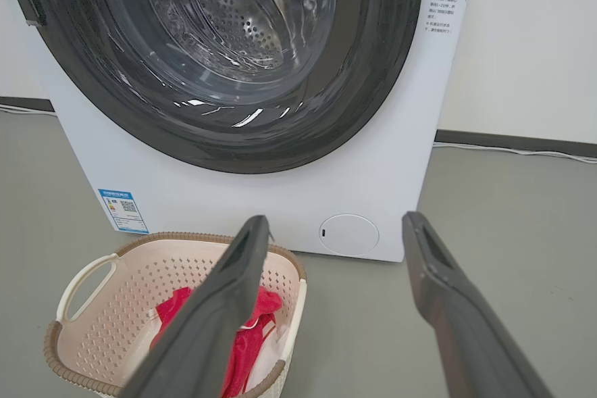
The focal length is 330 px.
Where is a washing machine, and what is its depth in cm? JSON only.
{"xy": [244, 49], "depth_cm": 48.8}
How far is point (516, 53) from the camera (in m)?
1.02
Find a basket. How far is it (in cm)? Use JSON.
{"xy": [97, 343], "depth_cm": 46.2}
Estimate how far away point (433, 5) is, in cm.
39.6
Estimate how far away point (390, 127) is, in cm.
50.2
